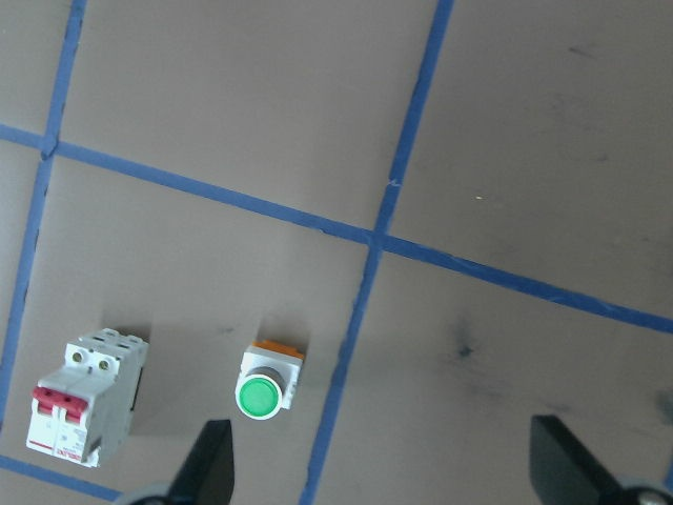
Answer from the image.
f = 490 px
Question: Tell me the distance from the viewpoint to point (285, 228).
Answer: 33.5 cm

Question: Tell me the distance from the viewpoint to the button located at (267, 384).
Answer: 28.5 cm

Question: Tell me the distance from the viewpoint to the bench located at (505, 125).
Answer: 32.1 cm

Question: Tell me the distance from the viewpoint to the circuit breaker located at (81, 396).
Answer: 28.2 cm

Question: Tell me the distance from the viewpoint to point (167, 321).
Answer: 34.6 cm

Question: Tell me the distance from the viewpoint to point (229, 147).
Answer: 33.1 cm

